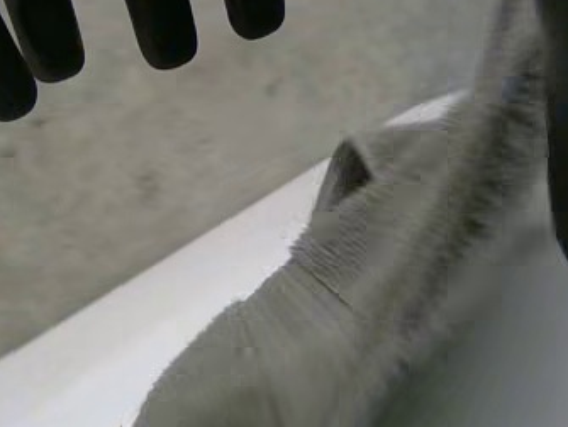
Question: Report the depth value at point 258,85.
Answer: Maybe 75.4 cm.

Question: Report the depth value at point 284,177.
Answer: Maybe 76.3 cm.

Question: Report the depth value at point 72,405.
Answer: Maybe 37.9 cm.

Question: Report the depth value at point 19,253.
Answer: Maybe 55.5 cm.

